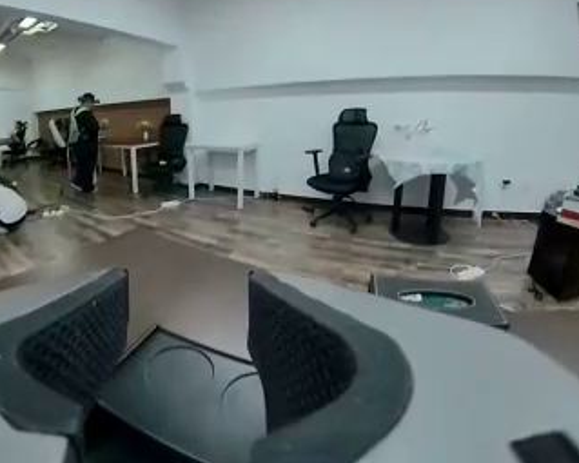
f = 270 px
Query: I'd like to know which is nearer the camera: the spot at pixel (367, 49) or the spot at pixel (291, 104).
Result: It looks like the spot at pixel (367, 49) is nearer.
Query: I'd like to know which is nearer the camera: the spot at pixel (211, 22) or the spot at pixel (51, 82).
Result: It looks like the spot at pixel (211, 22) is nearer.
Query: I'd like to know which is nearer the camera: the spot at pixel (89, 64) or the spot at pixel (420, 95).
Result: It looks like the spot at pixel (420, 95) is nearer.
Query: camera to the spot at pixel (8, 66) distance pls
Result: Its depth is about 339 cm.
